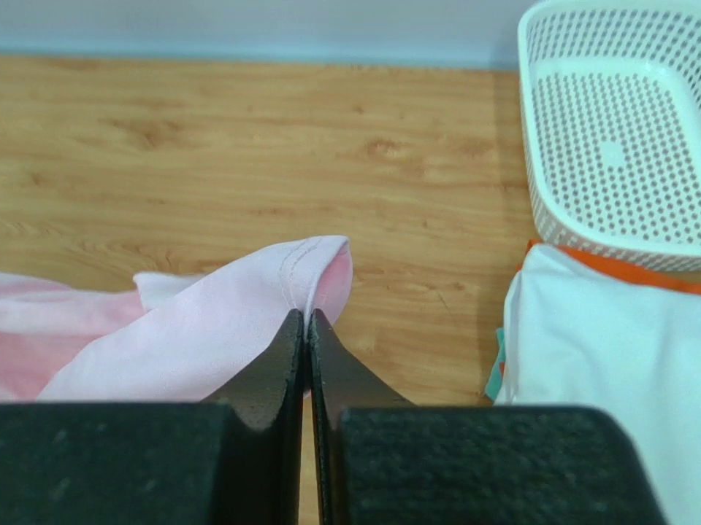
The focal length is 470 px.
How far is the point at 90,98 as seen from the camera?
2.157 feet

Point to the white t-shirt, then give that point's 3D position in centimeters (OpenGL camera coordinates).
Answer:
[640,372], at (21.4, -8.1, -36.6)

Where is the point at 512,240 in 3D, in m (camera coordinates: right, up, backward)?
(0.175, 0.024, -0.529)

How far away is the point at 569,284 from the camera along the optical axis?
0.396m

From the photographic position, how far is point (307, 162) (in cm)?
58.9

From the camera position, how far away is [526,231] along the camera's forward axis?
535mm

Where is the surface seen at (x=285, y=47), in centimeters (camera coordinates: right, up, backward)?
(-9.6, 32.0, -68.8)

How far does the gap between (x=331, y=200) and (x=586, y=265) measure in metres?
0.275

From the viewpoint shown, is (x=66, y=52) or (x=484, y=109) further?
(x=66, y=52)

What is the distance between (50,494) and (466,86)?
691mm

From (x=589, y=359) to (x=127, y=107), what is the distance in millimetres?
643

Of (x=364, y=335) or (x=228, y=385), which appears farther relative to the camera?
(x=364, y=335)

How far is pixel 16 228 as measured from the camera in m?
0.551

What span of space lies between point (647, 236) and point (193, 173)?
52.3 cm

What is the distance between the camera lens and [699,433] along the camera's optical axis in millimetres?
338

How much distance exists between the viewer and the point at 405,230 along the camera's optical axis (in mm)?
538

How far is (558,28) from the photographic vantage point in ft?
1.993

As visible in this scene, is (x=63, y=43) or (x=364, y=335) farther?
(x=63, y=43)
